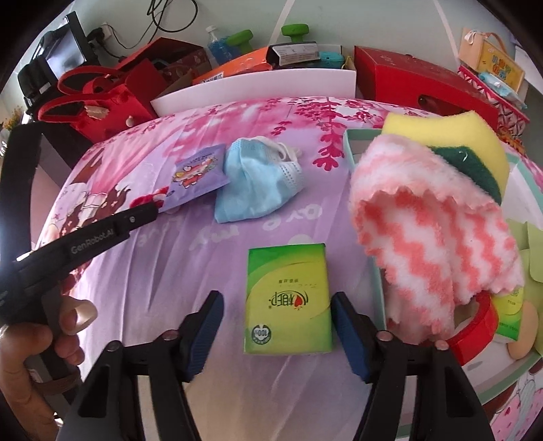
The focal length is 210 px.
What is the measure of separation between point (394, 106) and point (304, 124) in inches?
6.25

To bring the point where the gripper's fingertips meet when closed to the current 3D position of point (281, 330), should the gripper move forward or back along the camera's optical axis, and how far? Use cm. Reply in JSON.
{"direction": "back", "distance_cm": 3.2}

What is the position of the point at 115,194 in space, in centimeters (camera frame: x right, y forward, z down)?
(-22.1, 22.2, -6.2)

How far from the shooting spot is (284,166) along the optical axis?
0.501ft

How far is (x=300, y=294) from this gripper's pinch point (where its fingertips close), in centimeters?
2.7

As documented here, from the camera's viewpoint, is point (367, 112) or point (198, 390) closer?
point (198, 390)

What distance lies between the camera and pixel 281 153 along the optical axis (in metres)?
0.18

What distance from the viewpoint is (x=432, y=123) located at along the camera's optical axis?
0.09m

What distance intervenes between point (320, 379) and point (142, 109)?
20.74 inches

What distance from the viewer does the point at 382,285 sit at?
0.340 feet

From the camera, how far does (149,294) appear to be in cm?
14.5

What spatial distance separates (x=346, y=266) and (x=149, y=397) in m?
0.18

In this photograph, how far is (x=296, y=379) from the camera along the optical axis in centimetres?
10.5

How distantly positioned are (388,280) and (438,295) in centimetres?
2.8

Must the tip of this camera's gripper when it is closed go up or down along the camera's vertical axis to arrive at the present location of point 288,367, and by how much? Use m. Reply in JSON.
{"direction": "down", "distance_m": 0.041}

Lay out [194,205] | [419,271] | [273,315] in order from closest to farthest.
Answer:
[419,271] → [273,315] → [194,205]

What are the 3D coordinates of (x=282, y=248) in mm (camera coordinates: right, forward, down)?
(4, 120, 5)

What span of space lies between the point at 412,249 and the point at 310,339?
0.06 m

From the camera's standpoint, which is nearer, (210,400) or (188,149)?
(210,400)

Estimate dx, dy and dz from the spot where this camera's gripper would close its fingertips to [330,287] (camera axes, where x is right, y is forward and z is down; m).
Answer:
(0.035, 0.001, -0.005)

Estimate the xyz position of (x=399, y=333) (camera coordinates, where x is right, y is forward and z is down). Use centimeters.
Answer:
(7.0, 9.3, 5.3)

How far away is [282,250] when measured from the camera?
11.9 centimetres

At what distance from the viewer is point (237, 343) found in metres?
0.12

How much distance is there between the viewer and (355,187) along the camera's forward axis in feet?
0.27

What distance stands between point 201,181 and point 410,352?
17.7cm

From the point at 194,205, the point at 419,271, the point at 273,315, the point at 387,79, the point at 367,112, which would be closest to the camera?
the point at 419,271

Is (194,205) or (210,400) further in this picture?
(194,205)
